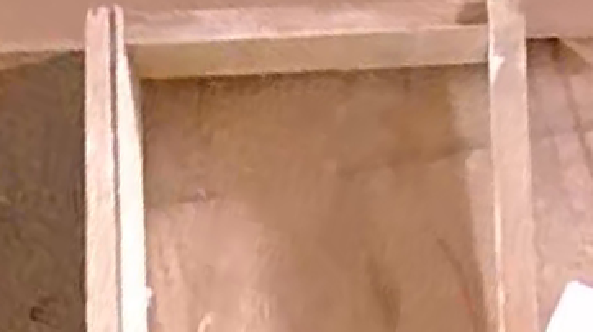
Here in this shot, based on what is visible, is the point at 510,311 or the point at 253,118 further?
the point at 253,118

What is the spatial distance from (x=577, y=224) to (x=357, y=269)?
11.4 centimetres

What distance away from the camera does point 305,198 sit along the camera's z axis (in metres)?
0.667

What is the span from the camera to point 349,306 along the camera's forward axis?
0.636 meters

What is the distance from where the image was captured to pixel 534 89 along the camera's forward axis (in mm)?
685

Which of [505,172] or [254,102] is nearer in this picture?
[505,172]

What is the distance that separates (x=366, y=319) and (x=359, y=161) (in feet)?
0.302

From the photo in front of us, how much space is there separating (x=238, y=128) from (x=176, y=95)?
0.135 feet

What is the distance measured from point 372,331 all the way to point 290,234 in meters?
0.068

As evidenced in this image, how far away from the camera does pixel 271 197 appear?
669 mm

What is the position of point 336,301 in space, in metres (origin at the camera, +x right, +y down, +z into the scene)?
(0.020, 0.069, 0.637)

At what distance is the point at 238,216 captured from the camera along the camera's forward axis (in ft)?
2.175

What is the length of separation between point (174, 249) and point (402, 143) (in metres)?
0.135

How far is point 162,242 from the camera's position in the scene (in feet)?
2.158

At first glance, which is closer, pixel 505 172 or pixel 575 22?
pixel 505 172

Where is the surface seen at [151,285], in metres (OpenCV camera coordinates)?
(-0.074, 0.061, 0.648)

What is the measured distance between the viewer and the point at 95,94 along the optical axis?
0.633m

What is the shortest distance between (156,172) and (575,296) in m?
0.228

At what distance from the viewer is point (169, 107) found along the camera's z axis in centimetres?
70.1

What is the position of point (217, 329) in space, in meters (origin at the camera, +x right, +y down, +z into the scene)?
(-0.040, 0.083, 0.636)

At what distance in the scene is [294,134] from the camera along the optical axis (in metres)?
0.691
